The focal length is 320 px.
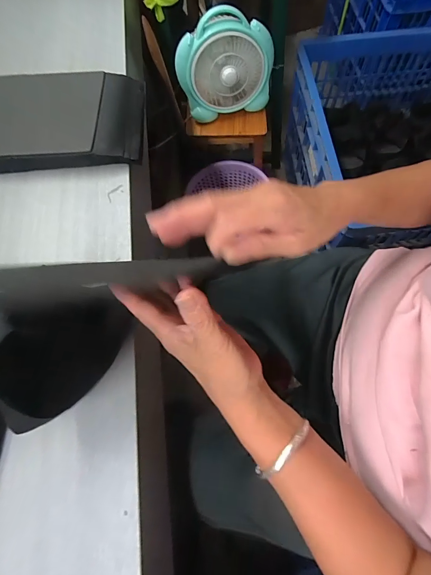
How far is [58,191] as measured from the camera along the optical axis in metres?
0.445

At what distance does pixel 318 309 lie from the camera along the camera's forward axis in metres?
0.508

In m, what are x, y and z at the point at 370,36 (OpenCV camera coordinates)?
(0.444, -0.716, 0.757)

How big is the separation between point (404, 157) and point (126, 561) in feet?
3.563

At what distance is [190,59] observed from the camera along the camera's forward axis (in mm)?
660

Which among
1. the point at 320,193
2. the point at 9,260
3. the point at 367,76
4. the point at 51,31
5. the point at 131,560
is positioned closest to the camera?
the point at 320,193

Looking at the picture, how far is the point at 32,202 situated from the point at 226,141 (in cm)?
57.0

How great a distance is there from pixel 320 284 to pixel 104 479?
372 millimetres

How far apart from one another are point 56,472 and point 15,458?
0.047 m

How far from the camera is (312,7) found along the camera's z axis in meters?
1.217

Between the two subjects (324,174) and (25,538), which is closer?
(25,538)

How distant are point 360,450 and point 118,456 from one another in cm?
25.2

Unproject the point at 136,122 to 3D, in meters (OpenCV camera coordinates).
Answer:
(-0.114, -0.254, 0.452)

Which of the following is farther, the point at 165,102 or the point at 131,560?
the point at 165,102

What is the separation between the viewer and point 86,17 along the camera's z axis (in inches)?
28.89

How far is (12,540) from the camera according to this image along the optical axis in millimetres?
346

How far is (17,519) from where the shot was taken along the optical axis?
34.9cm

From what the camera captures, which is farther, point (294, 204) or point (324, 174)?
point (324, 174)

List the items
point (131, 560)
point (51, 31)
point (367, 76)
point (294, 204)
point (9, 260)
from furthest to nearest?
point (367, 76) > point (51, 31) > point (9, 260) > point (131, 560) > point (294, 204)

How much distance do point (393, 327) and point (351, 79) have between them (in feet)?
3.099

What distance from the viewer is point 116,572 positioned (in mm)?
328

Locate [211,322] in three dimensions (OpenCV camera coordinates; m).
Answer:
(0.000, 0.022, 0.247)

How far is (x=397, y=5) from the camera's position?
823mm
